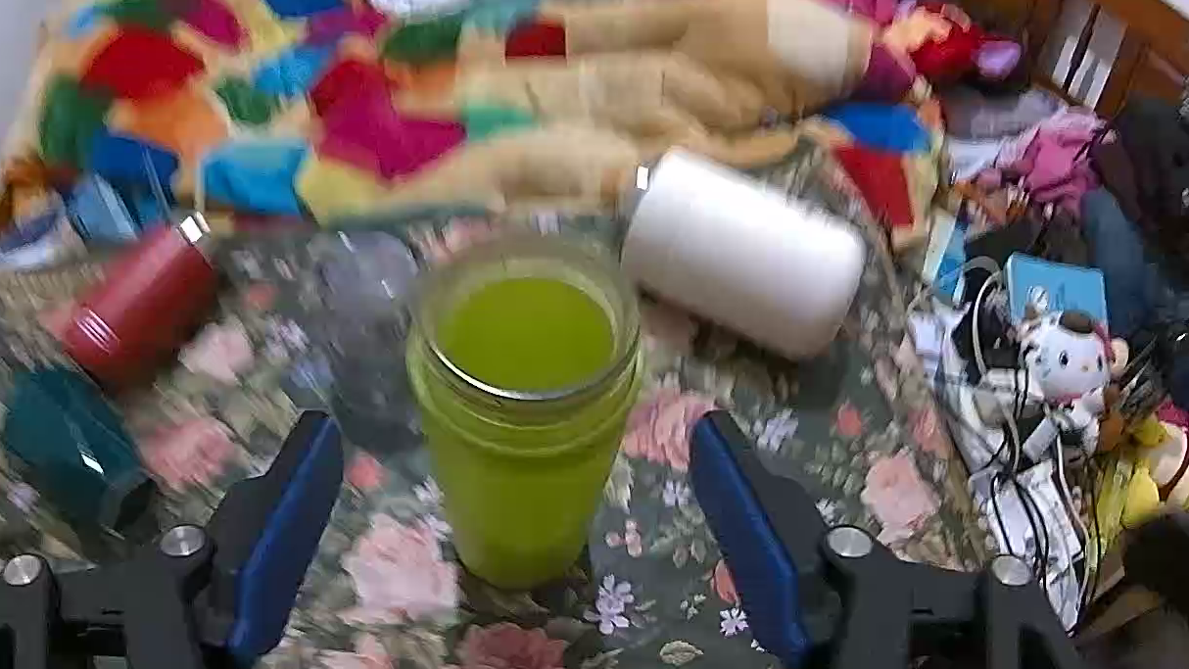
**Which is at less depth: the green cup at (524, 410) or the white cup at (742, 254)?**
the green cup

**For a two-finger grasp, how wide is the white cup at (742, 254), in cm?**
~8 cm

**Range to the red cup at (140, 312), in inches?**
~12 in

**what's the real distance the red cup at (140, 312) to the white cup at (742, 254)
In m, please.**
~0.34 m

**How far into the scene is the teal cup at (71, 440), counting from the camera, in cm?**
~23 cm

